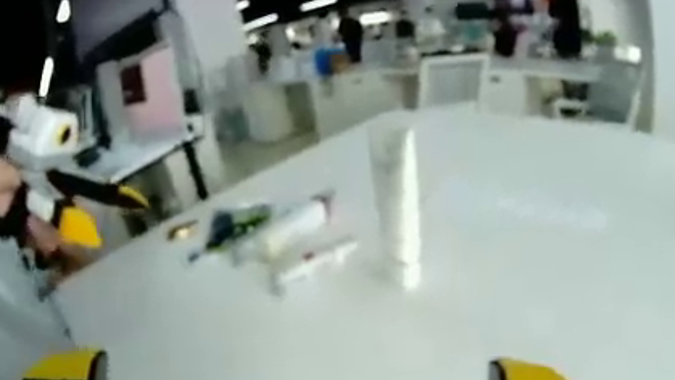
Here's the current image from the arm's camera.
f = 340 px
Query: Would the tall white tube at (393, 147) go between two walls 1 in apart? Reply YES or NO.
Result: NO.
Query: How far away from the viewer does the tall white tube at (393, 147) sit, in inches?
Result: 12 in.
